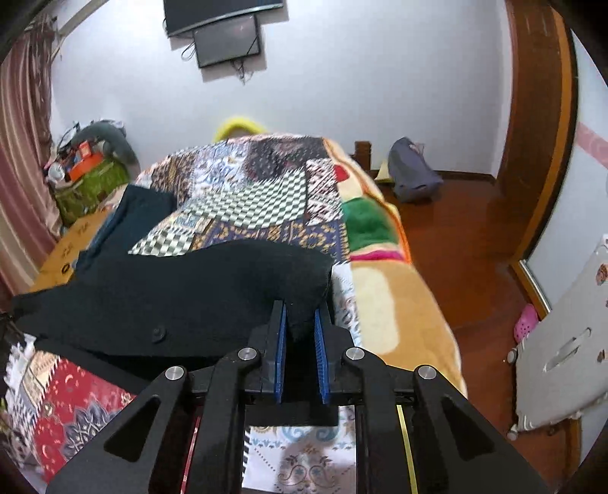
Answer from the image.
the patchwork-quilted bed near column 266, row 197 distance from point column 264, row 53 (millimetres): 1156
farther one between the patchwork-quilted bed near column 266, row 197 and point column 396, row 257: patchwork-quilted bed near column 266, row 197
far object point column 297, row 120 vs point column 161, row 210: point column 297, row 120
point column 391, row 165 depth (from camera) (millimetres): 1427
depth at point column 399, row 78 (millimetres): 1105
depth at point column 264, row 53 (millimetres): 1019
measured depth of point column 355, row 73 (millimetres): 1112
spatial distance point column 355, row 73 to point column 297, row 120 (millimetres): 495
